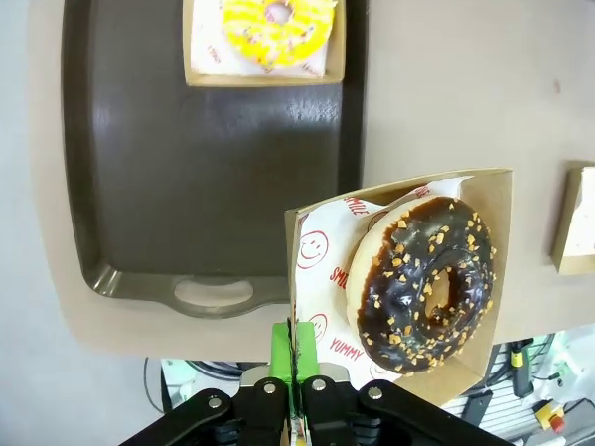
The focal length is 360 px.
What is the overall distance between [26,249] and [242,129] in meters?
1.449

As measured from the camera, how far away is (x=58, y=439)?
168.1 centimetres

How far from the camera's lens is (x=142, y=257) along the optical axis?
361 millimetres

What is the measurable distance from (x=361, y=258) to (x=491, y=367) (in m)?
0.692

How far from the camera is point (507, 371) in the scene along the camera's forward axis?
66.2 cm

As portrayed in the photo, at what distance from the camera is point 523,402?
717 mm

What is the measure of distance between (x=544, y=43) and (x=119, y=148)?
48.2 cm

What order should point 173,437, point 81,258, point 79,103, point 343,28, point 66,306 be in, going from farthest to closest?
1. point 66,306
2. point 81,258
3. point 79,103
4. point 343,28
5. point 173,437

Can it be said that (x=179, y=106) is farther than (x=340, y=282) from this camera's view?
Yes

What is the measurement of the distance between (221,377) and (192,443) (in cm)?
51.8

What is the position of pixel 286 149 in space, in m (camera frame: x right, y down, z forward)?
(-0.010, -0.069, 0.333)

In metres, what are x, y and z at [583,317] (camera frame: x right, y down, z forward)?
(0.476, 0.153, 0.447)

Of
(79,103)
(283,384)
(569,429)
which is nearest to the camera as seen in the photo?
(283,384)

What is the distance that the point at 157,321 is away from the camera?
1.276 ft

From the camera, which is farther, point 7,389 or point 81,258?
point 7,389

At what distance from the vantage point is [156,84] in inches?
12.02

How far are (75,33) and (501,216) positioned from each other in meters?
0.386

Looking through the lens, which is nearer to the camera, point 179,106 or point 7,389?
point 179,106

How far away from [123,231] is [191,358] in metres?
0.176

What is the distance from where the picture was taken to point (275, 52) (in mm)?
268

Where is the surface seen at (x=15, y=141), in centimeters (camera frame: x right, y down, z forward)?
(-111.0, -33.1, 108.1)

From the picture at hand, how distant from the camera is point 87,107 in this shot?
1.001 ft

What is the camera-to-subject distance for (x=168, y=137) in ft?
1.058
